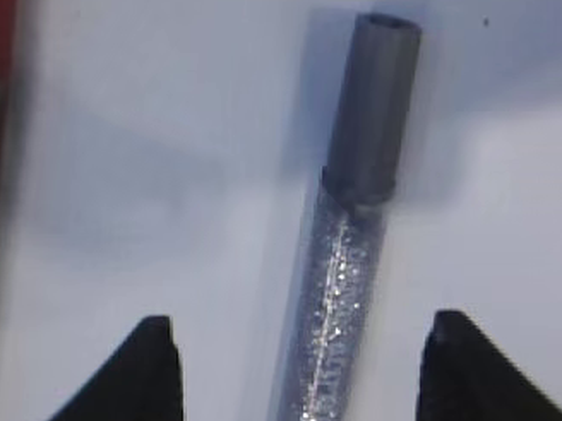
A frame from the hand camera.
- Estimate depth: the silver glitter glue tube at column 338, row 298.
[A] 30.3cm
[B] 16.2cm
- B
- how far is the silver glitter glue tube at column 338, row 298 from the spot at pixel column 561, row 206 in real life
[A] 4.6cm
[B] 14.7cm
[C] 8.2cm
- A
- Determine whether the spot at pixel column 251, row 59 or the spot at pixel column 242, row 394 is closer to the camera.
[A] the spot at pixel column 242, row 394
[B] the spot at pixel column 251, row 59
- B
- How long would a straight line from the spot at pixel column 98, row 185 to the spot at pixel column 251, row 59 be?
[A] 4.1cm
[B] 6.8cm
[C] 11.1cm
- A
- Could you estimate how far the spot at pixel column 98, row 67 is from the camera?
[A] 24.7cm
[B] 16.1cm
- B
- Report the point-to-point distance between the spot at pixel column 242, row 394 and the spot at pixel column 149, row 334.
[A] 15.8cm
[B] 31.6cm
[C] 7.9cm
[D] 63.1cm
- C
